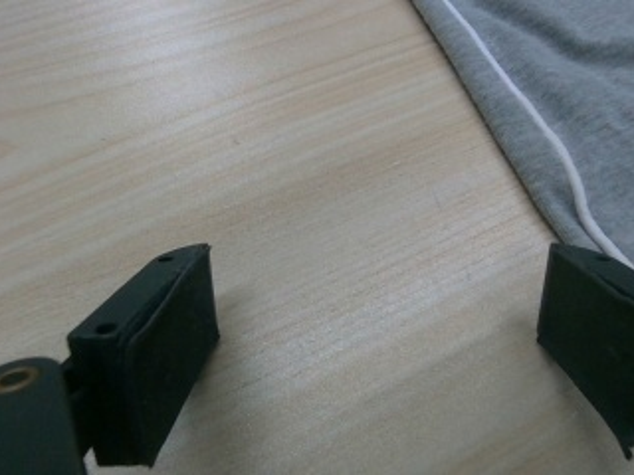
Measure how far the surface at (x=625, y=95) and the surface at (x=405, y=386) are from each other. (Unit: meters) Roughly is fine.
The distance is about 0.12 meters.
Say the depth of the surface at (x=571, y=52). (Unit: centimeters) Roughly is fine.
The depth is 15 centimeters.
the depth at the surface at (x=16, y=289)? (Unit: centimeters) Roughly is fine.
11 centimeters, roughly.
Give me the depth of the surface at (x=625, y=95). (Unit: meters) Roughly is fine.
0.14 meters, roughly.
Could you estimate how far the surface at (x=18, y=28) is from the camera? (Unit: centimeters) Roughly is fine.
16 centimeters from the camera.
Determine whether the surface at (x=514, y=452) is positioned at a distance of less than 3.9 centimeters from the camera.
Nope
